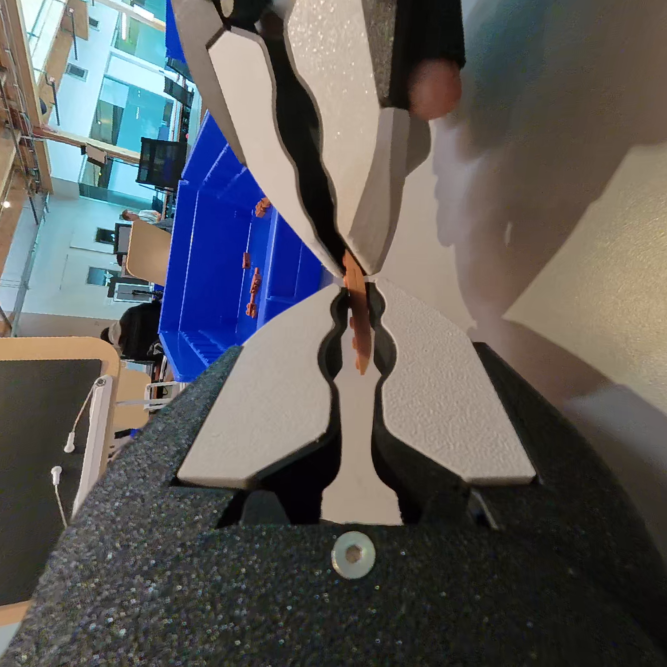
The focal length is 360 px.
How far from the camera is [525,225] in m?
0.141

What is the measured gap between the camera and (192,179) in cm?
46.7

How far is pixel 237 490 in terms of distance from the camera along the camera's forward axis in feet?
0.215

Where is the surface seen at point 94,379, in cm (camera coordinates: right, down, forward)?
(-34.3, 6.4, 54.9)

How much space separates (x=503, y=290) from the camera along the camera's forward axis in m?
0.149

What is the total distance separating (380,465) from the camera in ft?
0.260

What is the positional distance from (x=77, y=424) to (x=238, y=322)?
0.832 feet

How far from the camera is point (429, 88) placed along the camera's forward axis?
0.098 m

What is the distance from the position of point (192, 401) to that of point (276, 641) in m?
0.049

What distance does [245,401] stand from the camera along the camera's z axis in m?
0.081

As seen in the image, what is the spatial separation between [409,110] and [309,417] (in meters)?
0.095

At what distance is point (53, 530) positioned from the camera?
1.580 ft

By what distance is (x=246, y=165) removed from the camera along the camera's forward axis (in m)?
0.136

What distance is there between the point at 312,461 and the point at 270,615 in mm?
27

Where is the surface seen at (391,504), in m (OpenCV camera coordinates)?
(0.033, 0.094, 0.204)

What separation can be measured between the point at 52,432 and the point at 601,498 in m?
0.627

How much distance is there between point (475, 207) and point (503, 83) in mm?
58

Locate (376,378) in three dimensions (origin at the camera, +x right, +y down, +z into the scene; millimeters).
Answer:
(28, 27, 227)
